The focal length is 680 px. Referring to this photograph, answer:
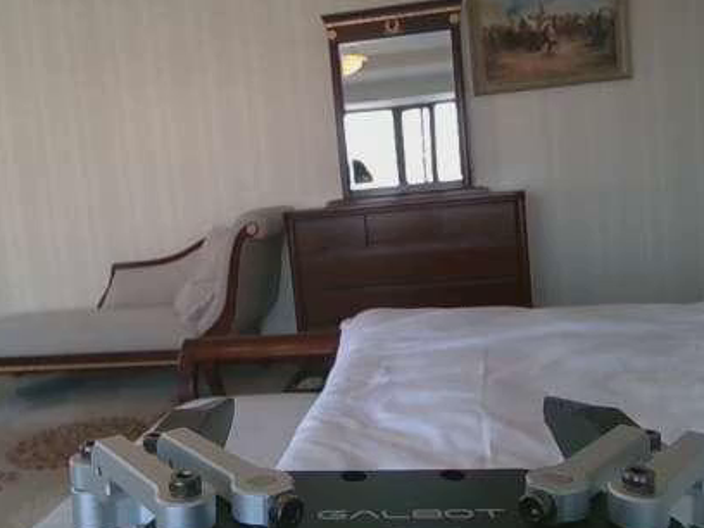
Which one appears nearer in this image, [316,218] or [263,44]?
[316,218]

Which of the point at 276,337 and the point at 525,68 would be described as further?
the point at 525,68

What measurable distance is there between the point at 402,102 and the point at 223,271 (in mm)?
1331

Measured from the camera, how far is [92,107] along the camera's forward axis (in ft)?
12.93

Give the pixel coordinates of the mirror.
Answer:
(396, 106)

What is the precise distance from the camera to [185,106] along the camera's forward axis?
3.85 metres

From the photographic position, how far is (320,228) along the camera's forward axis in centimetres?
333.2

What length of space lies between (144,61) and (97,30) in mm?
334

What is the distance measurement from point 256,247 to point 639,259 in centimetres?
199.5

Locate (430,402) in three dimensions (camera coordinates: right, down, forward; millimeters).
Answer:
(124, 219, 1077)

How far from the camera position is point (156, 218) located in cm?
396.4

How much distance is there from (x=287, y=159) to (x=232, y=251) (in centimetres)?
86.4

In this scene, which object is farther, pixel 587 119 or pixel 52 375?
pixel 52 375

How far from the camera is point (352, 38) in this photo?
11.885ft

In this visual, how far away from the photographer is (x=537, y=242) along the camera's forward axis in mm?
3640

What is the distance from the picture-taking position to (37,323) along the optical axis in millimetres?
3625

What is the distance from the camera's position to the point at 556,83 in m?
3.52

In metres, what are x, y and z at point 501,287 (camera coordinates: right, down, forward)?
(0.711, 0.110, 3.237)
